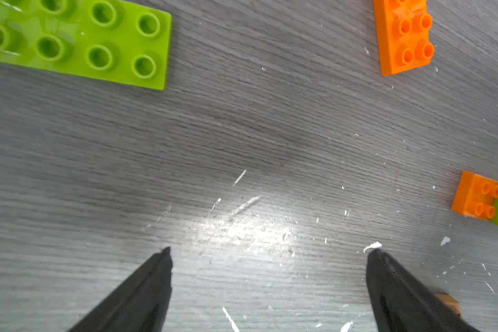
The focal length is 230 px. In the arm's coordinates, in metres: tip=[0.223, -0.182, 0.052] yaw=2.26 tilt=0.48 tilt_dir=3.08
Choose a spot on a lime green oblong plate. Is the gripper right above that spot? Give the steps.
Lime green oblong plate: at (71, 27)
Going straight down, the gripper lands at: (241, 222)
Gap right in the image ≈ -0.068 m
Gap up in the image ≈ 0.091 m
Image right, in the arm's axes = (cos(yaw), sin(yaw)) = (cos(2.26), sin(2.26)) = (-0.636, 0.772)
Image up, in the arm's axes = (-sin(yaw), cos(yaw)) = (-0.772, -0.636)
Move = gap right × image right + gap up × image up = -0.068 × (-0.636, 0.772) + 0.091 × (-0.772, -0.636) = (-0.027, -0.110) m
Goal = tip + move = (0.223, -0.182) + (-0.027, -0.110) = (0.196, -0.292) m
Length of the move = √((-0.027)² + (-0.110)²) = 0.113 m
Lined up (within 0.02 m)? 0.113 ≥ 0.02, so no
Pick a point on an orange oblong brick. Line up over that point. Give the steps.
Orange oblong brick: at (401, 12)
Going straight down, the gripper lands at: (241, 222)
Gap right in the image ≈ 0.096 m
Gap up in the image ≈ 0.113 m
Image right, in the arm's axes = (cos(yaw), sin(yaw)) = (cos(2.26), sin(2.26)) = (-0.636, 0.772)
Image up, in the arm's axes = (-sin(yaw), cos(yaw)) = (-0.772, -0.636)
Move = gap right × image right + gap up × image up = 0.096 × (-0.636, 0.772) + 0.113 × (-0.772, -0.636) = (-0.148, 0.002) m
Goal = tip + move = (0.223, -0.182) + (-0.148, 0.002) = (0.075, -0.180) m
Length of the move = √((-0.148)² + 0.002²) = 0.148 m
Lined up to begin with (within 0.02 m)? 0.148 ≥ 0.02, so no
